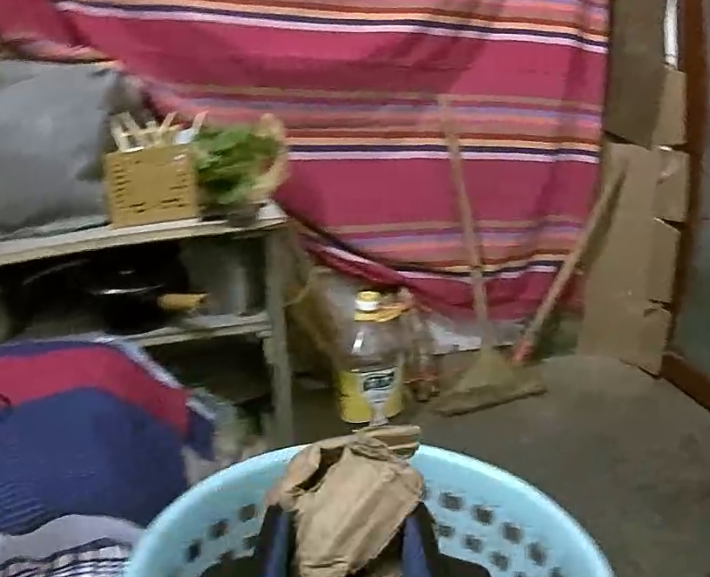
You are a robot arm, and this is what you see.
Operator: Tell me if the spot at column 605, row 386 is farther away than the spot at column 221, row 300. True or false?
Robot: True.
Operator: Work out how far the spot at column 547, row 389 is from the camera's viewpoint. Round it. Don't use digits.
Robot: Fifty-seven inches.
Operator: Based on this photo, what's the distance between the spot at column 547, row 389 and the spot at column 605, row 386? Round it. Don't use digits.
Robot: Eight inches.
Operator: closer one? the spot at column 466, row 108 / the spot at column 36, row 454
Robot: The spot at column 36, row 454.
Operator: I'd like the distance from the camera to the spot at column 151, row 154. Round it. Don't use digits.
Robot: Thirty-three inches.
